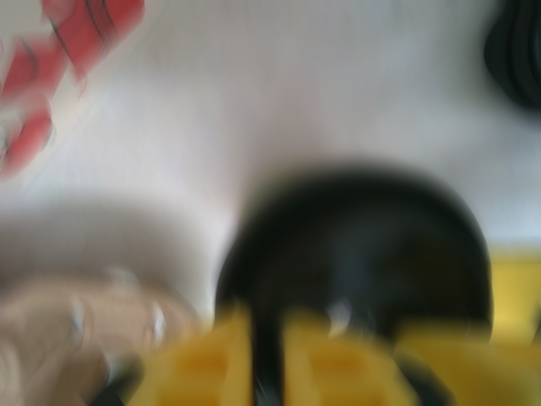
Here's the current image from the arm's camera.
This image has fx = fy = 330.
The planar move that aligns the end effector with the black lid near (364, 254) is 2.6 cm right and 2.1 cm up.
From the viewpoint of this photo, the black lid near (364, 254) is 8.9 cm away.
